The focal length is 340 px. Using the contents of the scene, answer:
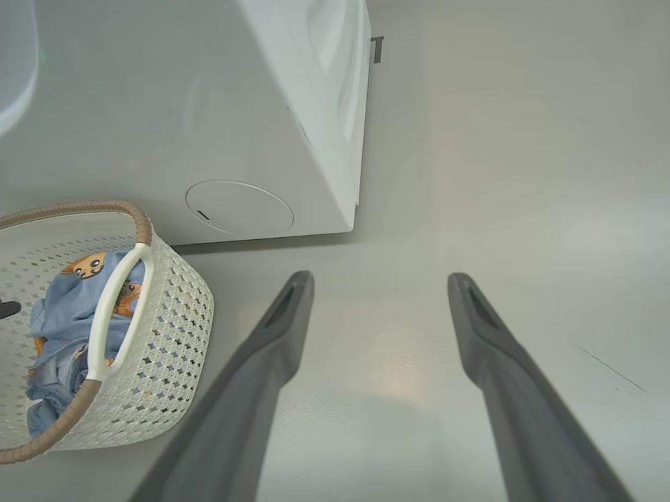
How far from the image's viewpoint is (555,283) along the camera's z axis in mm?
328

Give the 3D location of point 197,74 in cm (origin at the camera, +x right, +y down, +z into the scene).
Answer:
(-8.9, -11.5, 22.8)

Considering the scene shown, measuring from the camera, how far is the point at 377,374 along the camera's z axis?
1.091 feet

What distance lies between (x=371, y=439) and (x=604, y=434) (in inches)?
7.66

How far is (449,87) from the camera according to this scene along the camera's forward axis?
509 mm

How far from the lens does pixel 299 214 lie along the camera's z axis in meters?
0.365

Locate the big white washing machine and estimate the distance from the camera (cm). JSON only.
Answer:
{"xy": [255, 125], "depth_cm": 26.2}

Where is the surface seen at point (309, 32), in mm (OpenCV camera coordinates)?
(-21, -182, 284)

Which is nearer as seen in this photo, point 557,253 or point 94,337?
point 94,337

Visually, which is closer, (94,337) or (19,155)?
(94,337)

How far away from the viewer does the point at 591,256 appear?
12.99 inches

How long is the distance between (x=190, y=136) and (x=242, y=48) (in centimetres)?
9.3

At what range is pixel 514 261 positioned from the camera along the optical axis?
0.349 metres

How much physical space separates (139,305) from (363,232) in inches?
9.45

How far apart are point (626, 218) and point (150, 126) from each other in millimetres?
460

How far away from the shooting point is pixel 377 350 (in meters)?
0.344

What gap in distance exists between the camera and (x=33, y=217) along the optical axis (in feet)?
1.210
